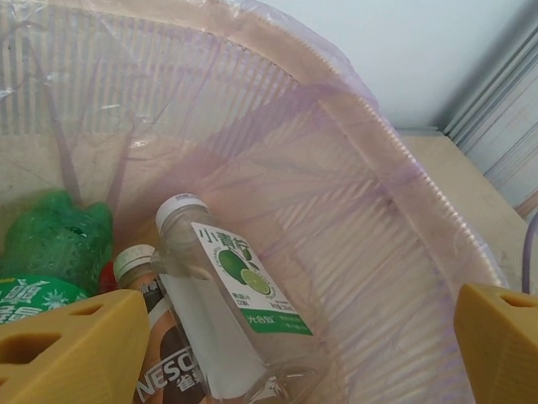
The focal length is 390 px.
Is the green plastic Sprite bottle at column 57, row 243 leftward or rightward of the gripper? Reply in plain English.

With respect to the fingers, the green plastic Sprite bottle at column 57, row 243 is located on the left.

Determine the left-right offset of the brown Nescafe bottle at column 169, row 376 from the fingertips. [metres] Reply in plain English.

Compared with the fingertips, the brown Nescafe bottle at column 169, row 376 sits off to the side by 0.066 metres left.

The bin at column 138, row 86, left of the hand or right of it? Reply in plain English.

Compared with the jaws, the bin at column 138, row 86 is off to the left.

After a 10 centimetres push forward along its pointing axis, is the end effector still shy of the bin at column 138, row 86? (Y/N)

Y

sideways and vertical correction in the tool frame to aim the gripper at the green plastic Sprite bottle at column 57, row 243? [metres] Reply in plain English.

To line the gripper up with the green plastic Sprite bottle at column 57, row 243 in its own frame, it should move 0.141 metres left and 0.074 metres down.

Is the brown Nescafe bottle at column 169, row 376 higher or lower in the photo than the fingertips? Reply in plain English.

In the photo, the brown Nescafe bottle at column 169, row 376 appears lower than the fingertips.

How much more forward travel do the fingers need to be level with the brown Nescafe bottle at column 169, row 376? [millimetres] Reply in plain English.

Depth-wise, along the approach, the brown Nescafe bottle at column 169, row 376 lies in front of the fingers by 63 millimetres.

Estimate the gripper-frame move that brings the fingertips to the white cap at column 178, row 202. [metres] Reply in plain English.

The fingertips will meet the white cap at column 178, row 202 after a gripper-frame move of 0.084 metres left, 0.078 metres down and 0.169 metres forward.

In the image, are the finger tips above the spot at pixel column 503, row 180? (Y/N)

N.

